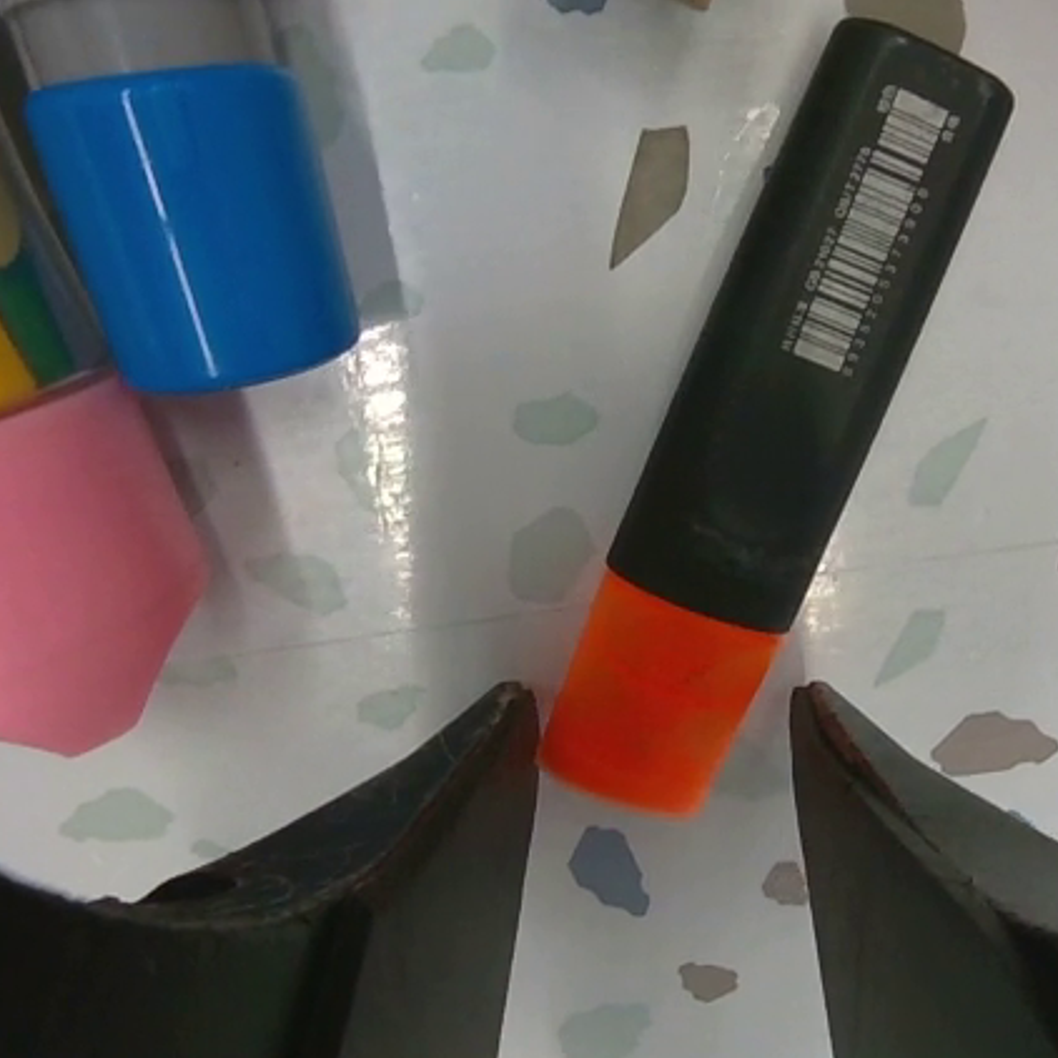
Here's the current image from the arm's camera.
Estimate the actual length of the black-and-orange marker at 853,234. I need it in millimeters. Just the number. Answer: 107
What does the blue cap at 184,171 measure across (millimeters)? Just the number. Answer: 26
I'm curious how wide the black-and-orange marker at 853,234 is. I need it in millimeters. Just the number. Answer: 26
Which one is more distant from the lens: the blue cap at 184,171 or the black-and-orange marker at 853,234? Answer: black-and-orange marker
